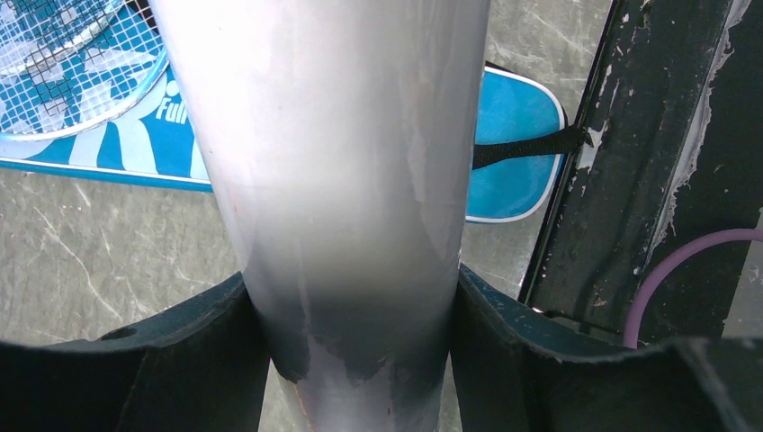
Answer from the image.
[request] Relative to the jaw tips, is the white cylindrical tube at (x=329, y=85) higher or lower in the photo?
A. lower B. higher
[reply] B
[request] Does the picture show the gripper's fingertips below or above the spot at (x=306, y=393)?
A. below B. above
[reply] B
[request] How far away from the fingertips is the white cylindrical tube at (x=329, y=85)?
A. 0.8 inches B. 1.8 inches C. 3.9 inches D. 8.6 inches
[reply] C
